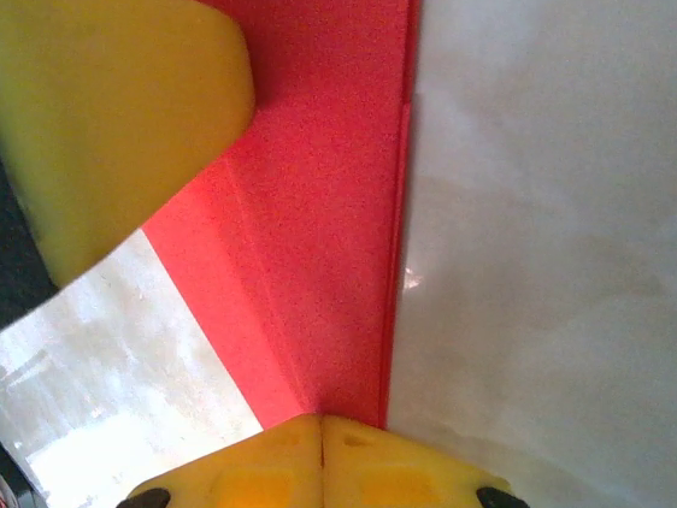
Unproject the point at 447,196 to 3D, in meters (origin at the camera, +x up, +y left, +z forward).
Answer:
(0.007, -0.014, 0.061)

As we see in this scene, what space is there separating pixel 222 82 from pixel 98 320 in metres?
0.112

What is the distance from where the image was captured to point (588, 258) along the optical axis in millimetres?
53

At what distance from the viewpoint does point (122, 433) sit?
0.549 feet

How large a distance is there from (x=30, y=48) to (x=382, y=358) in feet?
0.199

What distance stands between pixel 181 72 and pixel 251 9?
17 mm

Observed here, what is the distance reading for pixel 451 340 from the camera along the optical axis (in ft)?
0.223

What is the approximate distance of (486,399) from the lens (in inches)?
2.67

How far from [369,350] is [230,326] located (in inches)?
1.41

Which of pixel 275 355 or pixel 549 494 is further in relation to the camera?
pixel 275 355

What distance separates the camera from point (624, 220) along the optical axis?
0.165ft

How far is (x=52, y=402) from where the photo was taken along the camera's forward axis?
0.214m

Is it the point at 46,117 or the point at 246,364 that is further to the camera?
the point at 246,364

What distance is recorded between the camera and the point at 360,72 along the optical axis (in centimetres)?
6.0

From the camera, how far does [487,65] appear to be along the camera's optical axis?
0.053 m

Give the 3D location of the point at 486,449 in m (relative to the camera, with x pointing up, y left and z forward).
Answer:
(-0.029, -0.022, 0.071)

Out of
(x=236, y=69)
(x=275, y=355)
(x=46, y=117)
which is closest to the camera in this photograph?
(x=46, y=117)

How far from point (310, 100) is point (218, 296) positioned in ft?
0.161

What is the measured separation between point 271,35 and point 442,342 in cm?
5.0

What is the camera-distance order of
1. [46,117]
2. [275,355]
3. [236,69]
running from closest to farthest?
[46,117], [236,69], [275,355]

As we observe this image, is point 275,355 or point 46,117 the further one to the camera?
point 275,355

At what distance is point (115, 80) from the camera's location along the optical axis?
50 millimetres

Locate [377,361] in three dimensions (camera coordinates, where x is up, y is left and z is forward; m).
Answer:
(-0.017, -0.006, 0.077)
